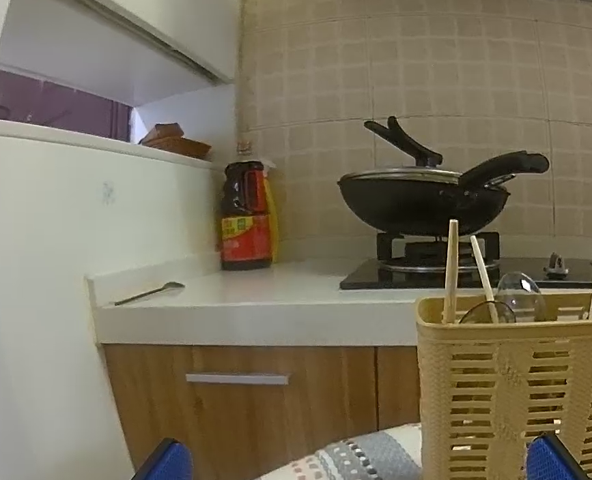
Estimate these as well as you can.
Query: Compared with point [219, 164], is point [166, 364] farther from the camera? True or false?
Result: false
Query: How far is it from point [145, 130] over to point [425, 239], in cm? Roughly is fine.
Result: roughly 87 centimeters
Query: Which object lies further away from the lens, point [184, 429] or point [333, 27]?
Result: point [333, 27]
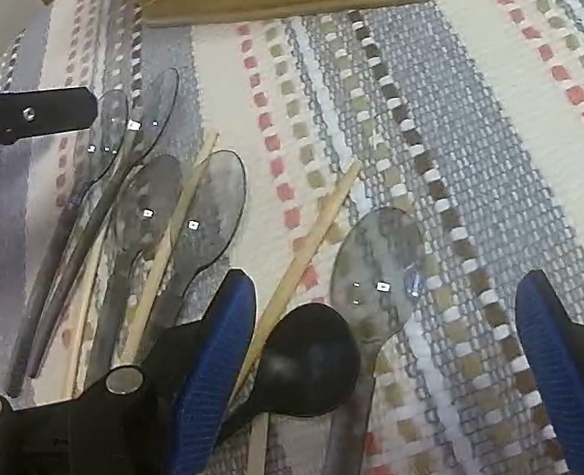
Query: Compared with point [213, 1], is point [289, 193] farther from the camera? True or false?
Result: false
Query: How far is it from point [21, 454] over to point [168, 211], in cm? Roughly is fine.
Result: roughly 16 centimeters
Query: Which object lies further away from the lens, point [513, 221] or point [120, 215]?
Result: point [120, 215]
